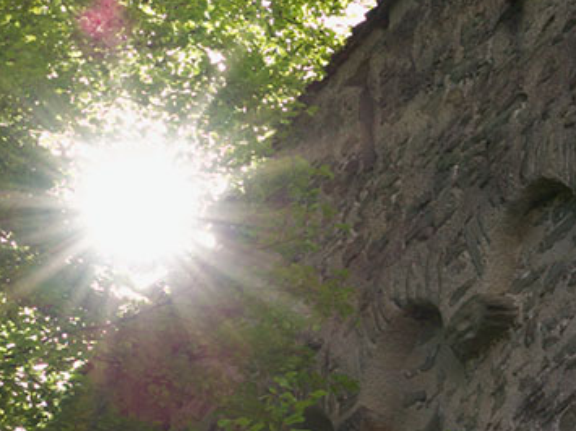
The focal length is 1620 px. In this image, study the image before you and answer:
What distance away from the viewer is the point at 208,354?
29.6 ft

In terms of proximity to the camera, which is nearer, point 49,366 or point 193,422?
point 49,366

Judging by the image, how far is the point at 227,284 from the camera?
8953 millimetres

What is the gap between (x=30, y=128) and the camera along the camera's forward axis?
817cm

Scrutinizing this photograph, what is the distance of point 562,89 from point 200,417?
10.5 ft

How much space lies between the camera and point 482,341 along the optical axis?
892 centimetres

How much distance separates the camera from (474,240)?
904 cm

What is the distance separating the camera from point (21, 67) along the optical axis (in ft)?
25.8

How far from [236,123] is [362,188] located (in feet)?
6.87

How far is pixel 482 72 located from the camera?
9435mm

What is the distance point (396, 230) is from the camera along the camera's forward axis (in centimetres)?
995

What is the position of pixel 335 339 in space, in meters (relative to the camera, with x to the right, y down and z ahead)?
(0.29, 0.78, 10.25)

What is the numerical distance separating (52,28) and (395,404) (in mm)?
3049

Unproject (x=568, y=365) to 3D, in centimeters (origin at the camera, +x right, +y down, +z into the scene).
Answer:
(138, 74, 817)

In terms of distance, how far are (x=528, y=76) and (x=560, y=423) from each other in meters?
1.97

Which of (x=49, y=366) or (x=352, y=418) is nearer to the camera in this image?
(x=49, y=366)

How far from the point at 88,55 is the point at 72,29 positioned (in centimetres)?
25

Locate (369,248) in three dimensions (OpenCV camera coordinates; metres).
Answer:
(0.50, 0.21, 10.23)

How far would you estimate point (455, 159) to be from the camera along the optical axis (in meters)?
9.50

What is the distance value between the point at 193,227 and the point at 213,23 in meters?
1.88
